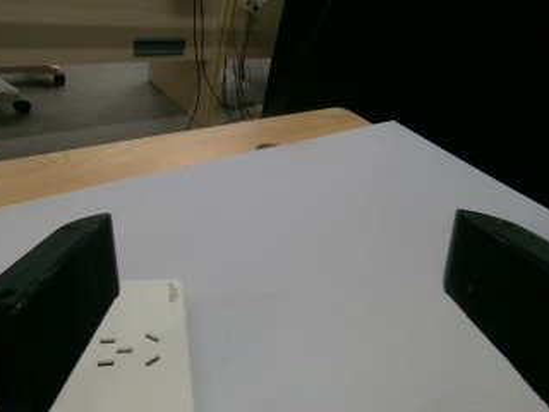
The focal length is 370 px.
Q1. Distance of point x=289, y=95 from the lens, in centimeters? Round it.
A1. 147 cm

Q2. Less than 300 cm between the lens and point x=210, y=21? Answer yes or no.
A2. yes

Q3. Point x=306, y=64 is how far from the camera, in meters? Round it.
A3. 1.39 m

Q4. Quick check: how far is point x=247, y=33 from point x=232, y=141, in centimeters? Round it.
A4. 123 cm

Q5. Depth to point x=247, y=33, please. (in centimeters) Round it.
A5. 154 cm

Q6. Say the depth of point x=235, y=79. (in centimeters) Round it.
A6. 200 cm

